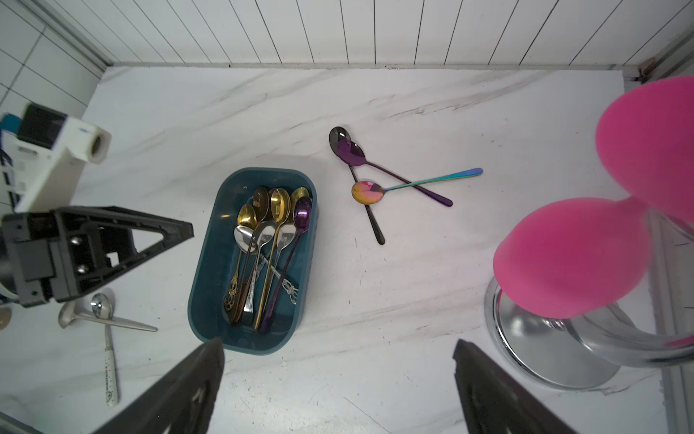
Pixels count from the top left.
Operator: Camera-to-point at (450, 255) range? Report lengths in millimetres.
Robot: 360
Operator: Camera-to-point at (98, 109) range? Report lengths in millimetres.
Robot: 595
Operator: Camera-to-point at (164, 404) range? Report lengths in millimetres.
Robot: 63
Operator: Camera-to-point at (226, 373) range? Report lengths in millimetres.
Robot: 372
Operator: Camera-to-point at (514, 85) range? Report lengths in millimetres.
Robot: 416
Operator: Camera-to-point at (168, 25) range? Report lengths in millimetres.
Robot: 519
